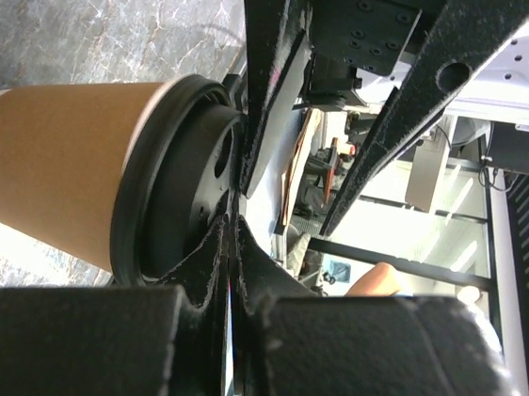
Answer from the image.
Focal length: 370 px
- How far are the tips of the gripper jaws from the brown paper cup? Use a full sentence.
- Measured from the fingertips, the brown paper cup is 0.073 m away.
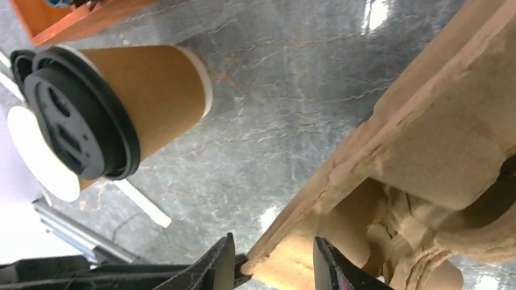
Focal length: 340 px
- How far are the tips of the gripper jaws from the black lid seen at column 86, row 126? Use a full sentence.
- Measured from the fingertips, the black lid seen at column 86, row 126 is 0.133 m away.
